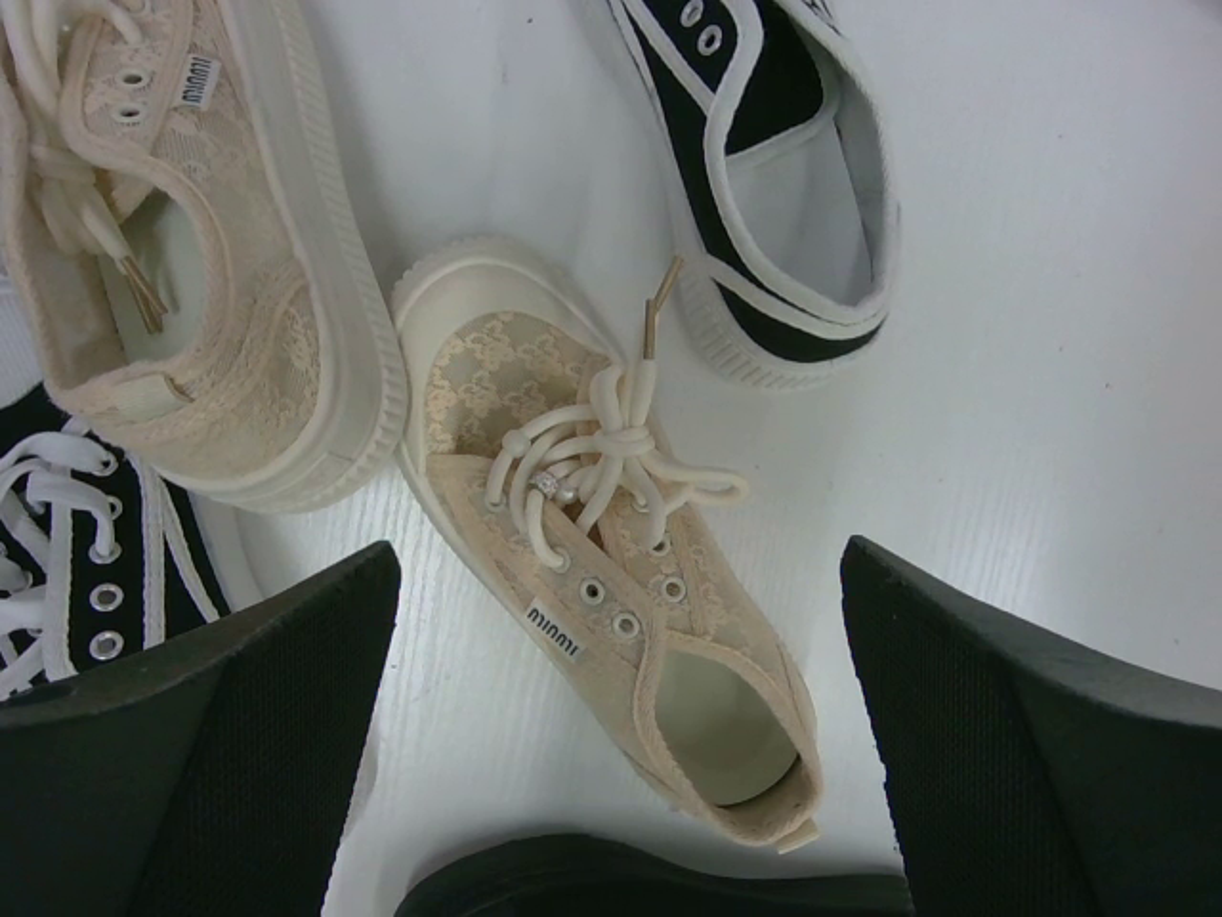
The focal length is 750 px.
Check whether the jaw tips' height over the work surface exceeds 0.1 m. yes
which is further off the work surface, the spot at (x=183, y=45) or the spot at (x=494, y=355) spot at (x=183, y=45)
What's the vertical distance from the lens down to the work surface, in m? 0.315
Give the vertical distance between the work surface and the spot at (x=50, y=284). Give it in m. 0.086
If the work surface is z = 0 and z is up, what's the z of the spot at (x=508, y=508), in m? 0.055
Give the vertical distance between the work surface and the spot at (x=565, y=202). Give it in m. 0.000
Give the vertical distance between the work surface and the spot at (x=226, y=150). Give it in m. 0.086
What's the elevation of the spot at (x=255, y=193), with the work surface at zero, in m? 0.085
